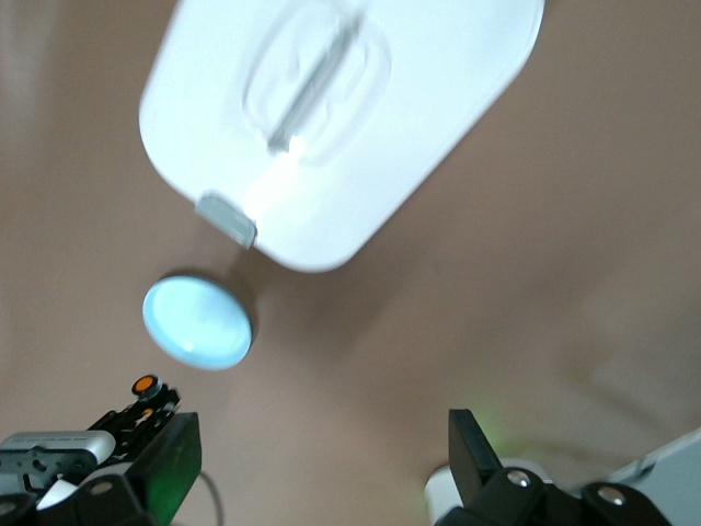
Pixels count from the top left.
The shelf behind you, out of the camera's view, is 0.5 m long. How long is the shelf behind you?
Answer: The shelf behind me is 0.5 m long.
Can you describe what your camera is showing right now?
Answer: I see a white, lidded container with rounded corners and a small light blue round object on a smooth brown surface, with black gripper parts at the bottom of the view.
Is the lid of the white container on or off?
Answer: The lid appears to be on.
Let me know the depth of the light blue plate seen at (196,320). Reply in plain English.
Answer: The light blue plate seen at (196,320) lies at roughly 70.9 cm from the camera.
